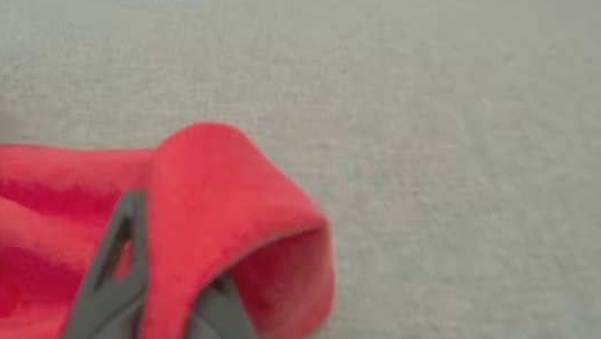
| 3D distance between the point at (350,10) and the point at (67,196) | 0.22 meters |
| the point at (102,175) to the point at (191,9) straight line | 0.20 meters |
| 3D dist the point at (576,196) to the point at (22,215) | 0.19 meters |
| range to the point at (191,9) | 0.33 meters |
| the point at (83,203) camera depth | 0.16 meters |
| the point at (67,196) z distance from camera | 0.16 meters |
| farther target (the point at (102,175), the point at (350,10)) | The point at (350,10) |
